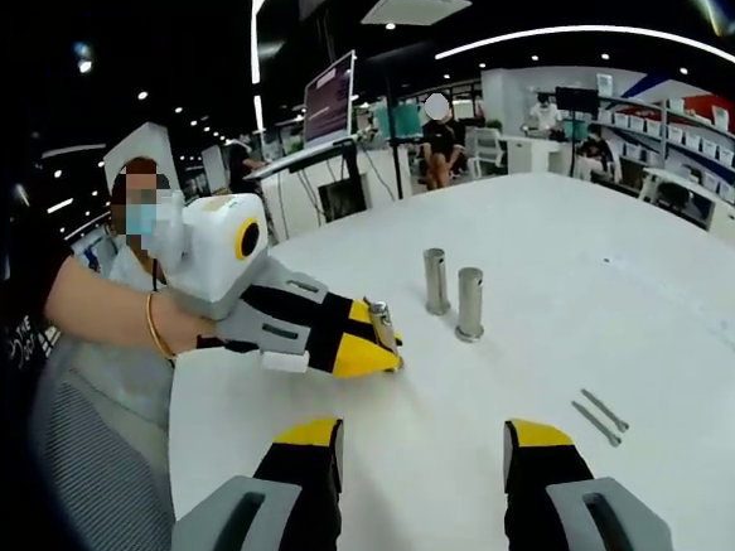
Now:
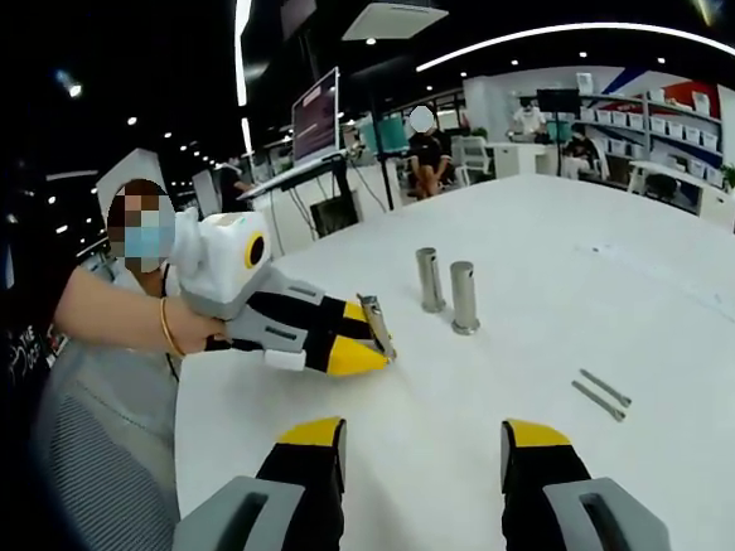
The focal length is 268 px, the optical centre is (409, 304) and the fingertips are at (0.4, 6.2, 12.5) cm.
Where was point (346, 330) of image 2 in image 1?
[352, 331]
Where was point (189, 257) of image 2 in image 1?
[172, 249]
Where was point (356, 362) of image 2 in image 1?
[364, 364]
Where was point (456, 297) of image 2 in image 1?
[462, 303]
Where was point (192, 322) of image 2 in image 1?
[179, 320]
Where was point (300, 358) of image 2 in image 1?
[302, 360]
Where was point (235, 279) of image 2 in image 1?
[224, 273]
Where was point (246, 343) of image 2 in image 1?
[240, 344]
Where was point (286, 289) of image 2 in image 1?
[285, 283]
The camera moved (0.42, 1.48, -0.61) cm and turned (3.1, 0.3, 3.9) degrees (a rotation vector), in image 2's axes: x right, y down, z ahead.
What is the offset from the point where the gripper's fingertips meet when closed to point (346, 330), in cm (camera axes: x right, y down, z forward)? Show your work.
In image 1: (352, 331)
Lens distortion: small
With the camera's turn undone = (352, 331) rotated by (-3.1, -0.3, -3.9) degrees = (353, 350)
Parallax in y = 350 − 330 = 20 px
Pixels from centre = 350 − 304 = 46 px
Depth = (focal length × move down − pixels from centre × move ahead) ÷ parallax = (268 × 1.48 − 46 × (-0.61)) ÷ 20 = (396.64 − (-28.06)) ÷ 20 = 424.7 ÷ 20 = 21.2 cm
Right of the camera ≈ -5.2 cm
Down from the camera ≈ 2.1 cm
Offset = (right, down, depth) − fingertips = (-5.2, 2.1, 21.2) − (0.4, 6.2, 12.5) = (-5.6, -4.1, 8.7) cm
If I closed now, would that point be between the fingertips? no
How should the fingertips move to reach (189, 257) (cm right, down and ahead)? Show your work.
In image 1: (172, 249)
Lens distortion: too large to triangulate
Depth ≈ 13.2 cm
Right of the camera ≈ -14.8 cm
Down from the camera ≈ -3.1 cm
Offset = (right, down, depth) − fingertips = (-14.8, -3.1, 13.2) − (0.4, 6.2, 12.5) = (-15.2, -9.3, 0.7) cm
If I closed now, would that point be between the fingertips? no
